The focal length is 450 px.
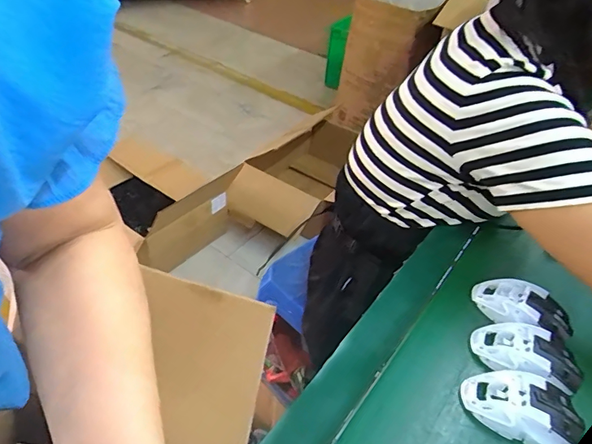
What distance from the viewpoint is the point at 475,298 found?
581mm

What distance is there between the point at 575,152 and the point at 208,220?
1224 millimetres

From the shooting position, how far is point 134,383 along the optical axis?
0.742 ft

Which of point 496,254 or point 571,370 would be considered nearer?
point 571,370

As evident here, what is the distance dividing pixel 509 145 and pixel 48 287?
1.647 ft

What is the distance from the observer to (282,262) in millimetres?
1045

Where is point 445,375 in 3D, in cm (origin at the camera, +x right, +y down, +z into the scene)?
(16.4, 16.9, 50.0)

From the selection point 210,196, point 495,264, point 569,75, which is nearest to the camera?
point 569,75

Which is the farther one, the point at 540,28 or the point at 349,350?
the point at 540,28

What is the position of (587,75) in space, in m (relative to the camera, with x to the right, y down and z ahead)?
(0.342, -0.172, 0.538)

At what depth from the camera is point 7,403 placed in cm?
39.4

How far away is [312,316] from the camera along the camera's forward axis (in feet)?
2.729

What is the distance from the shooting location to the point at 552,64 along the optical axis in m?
0.555

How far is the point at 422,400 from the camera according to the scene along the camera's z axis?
1.570 feet

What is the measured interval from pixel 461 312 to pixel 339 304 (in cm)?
23.1

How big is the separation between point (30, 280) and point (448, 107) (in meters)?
0.505

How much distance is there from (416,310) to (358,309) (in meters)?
0.168

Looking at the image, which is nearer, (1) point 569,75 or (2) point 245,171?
(1) point 569,75

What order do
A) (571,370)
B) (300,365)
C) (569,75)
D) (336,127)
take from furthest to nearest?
(336,127) > (300,365) > (569,75) > (571,370)

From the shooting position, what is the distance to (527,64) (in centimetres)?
54.7

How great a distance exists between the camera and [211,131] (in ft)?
7.078

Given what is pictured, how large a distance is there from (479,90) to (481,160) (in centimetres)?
8.5

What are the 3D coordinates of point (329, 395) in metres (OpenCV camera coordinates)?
(0.034, 0.181, 0.473)
